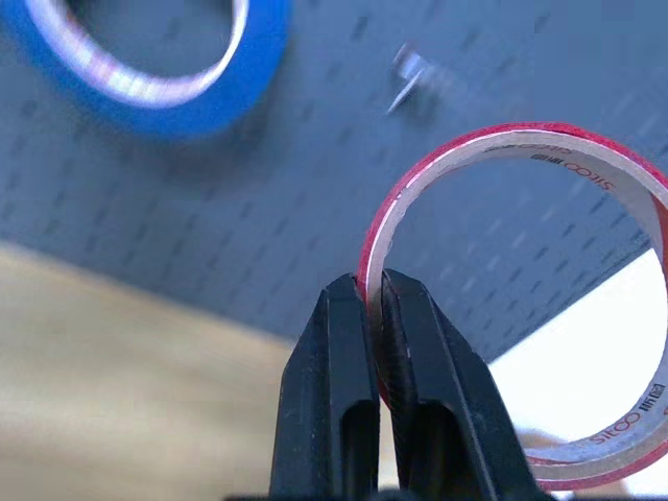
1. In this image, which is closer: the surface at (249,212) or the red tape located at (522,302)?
surface at (249,212)
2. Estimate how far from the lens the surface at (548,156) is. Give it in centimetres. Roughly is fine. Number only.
10
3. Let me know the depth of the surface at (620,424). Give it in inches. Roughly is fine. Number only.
4
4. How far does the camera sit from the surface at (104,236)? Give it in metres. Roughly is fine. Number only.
0.29
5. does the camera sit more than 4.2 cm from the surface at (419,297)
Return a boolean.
True
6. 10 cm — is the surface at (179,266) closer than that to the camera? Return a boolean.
False
